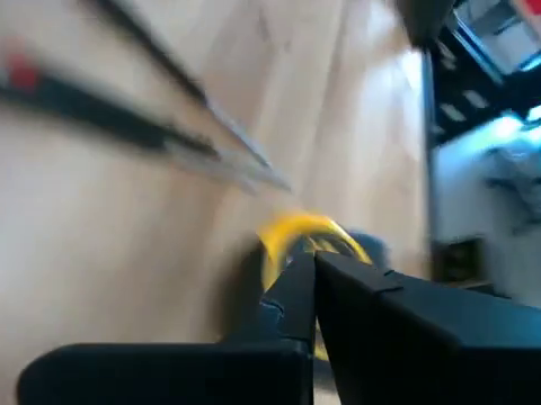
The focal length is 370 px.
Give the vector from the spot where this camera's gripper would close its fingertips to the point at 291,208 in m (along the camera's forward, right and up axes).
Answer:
(0.154, 0.002, 0.016)

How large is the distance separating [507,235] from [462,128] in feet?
7.48

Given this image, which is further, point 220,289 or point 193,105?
point 193,105

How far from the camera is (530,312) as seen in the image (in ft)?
0.15

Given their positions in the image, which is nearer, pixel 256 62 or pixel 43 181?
pixel 43 181

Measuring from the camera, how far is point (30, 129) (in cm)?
17.9

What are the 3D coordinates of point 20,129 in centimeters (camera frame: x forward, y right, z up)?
(17.6, -11.9, 3.5)

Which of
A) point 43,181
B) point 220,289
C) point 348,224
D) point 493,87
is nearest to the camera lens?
point 43,181

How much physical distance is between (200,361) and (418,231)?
35.2cm

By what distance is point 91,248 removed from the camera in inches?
6.88

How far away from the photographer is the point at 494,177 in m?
2.74

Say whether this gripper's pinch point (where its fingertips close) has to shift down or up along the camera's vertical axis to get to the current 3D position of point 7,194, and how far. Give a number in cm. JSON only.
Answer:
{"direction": "up", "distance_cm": 2.4}

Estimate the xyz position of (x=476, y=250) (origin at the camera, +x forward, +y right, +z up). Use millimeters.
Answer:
(287, 166, -39)

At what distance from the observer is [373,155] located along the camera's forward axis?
0.36 meters

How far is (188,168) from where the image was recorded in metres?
0.23

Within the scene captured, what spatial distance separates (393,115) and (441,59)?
0.849ft

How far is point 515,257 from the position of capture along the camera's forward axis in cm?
244.5

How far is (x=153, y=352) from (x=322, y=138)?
0.30 metres

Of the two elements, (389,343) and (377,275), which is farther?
(377,275)

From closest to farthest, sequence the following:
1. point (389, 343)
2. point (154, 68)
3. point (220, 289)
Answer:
point (389, 343) < point (220, 289) < point (154, 68)

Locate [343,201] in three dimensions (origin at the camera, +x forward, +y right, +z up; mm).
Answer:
(302, 60, 0)

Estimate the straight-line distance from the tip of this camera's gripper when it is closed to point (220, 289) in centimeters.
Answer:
10.9

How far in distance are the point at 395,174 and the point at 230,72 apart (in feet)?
0.64

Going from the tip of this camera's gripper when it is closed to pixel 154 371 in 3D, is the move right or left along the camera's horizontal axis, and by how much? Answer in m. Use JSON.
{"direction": "left", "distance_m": 0.024}

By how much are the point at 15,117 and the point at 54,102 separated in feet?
0.07

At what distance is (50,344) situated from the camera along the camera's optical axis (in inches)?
5.93

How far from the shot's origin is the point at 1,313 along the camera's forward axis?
145mm
